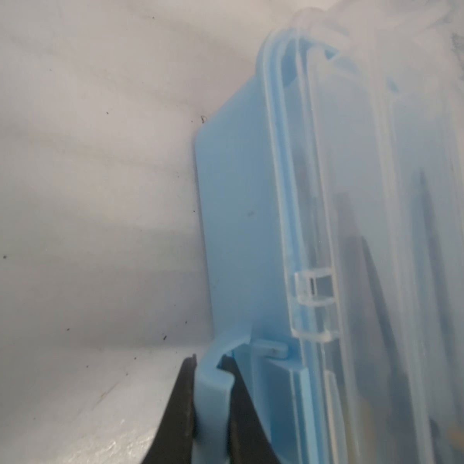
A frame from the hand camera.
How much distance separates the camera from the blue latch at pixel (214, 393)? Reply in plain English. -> The estimated depth of the blue latch at pixel (214, 393) from the camera is 71 millimetres.
